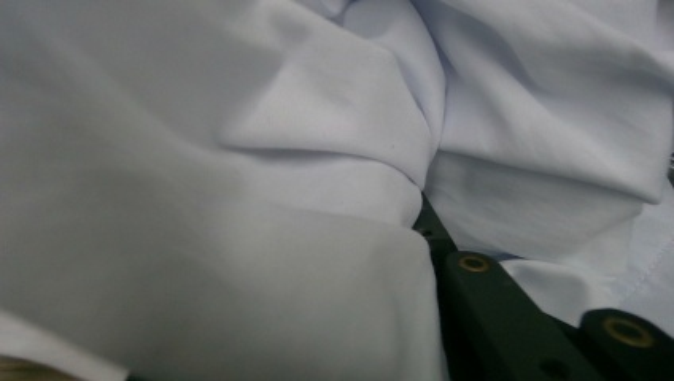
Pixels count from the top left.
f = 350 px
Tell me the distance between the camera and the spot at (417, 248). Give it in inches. 3.0
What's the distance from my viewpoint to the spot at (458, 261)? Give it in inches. 2.9
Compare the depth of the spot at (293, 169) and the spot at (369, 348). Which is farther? spot at (293, 169)
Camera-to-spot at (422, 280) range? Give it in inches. 2.9
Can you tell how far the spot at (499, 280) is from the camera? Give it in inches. 2.7
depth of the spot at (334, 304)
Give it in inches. 2.7
